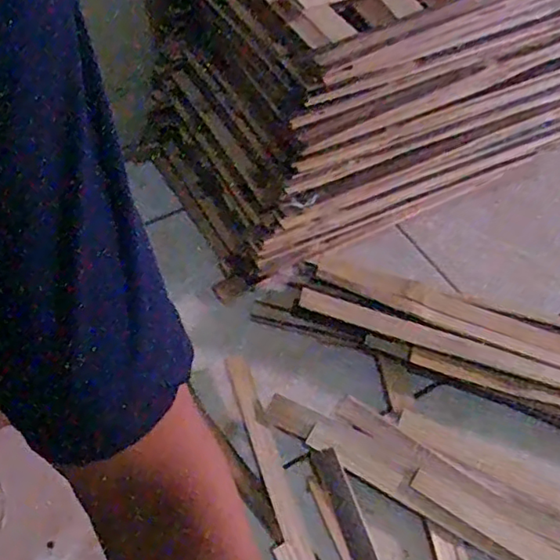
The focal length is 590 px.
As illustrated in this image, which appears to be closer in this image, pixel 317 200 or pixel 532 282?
pixel 317 200

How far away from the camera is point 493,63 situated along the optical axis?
1.642 feet

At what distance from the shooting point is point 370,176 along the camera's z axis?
1.737 ft

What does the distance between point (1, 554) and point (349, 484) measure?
292mm

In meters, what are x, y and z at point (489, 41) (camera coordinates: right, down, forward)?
(0.149, -0.174, 0.475)

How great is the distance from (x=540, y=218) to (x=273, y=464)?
17.15 inches

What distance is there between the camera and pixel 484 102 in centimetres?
53.8

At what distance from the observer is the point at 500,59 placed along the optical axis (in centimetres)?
50.3

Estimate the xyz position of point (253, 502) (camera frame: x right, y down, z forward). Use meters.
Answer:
(-0.025, 0.191, 0.500)

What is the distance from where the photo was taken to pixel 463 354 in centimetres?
56.6

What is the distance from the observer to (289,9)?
1.391 ft

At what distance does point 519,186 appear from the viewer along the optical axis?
0.692m

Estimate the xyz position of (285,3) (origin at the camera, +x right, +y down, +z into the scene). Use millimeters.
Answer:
(1, -193, 425)

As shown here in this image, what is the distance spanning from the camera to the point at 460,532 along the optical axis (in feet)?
1.629

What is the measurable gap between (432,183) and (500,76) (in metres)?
0.113

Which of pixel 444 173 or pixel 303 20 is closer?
pixel 303 20

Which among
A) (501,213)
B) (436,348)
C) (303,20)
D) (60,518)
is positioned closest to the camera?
(303,20)

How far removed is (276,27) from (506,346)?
0.340m

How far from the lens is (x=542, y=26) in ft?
1.649

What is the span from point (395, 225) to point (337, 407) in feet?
0.670

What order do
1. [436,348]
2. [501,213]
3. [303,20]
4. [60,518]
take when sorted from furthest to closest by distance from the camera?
[501,213] → [436,348] → [60,518] → [303,20]

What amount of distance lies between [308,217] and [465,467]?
24.8cm

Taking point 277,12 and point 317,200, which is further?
point 317,200
